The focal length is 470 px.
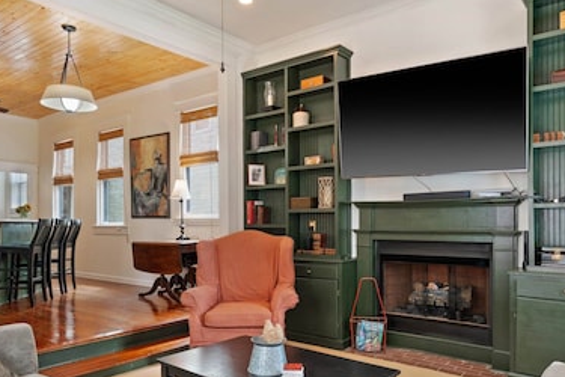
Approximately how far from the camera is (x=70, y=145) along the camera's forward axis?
8.57m

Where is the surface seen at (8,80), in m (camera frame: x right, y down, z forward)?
(-3.91, -1.52, 6.90)

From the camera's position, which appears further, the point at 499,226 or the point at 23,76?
the point at 23,76

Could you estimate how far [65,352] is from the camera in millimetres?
3497

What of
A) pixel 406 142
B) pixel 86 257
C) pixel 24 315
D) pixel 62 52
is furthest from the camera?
pixel 86 257

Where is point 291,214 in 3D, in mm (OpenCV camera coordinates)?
(98, 284, 4871)

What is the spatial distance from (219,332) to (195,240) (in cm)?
263

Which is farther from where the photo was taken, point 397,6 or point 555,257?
point 397,6

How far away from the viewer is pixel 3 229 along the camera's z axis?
5.77 meters

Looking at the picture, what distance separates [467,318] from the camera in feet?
12.9

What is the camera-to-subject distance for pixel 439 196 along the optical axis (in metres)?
3.87

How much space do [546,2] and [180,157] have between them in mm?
4814

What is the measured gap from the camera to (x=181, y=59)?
605 centimetres

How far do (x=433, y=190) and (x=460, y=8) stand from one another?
154cm

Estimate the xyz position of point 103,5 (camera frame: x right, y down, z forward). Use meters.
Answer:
(-1.49, -1.51, 4.05)

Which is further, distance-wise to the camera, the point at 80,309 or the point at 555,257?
the point at 80,309

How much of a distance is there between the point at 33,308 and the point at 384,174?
13.3ft

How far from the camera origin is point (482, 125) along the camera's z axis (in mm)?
3566

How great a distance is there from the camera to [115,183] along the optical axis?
778cm

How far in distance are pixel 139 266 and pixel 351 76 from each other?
11.1ft

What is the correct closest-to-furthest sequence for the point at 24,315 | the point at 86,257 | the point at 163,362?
the point at 163,362
the point at 24,315
the point at 86,257

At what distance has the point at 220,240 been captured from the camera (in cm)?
415

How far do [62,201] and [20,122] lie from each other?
5.72 feet
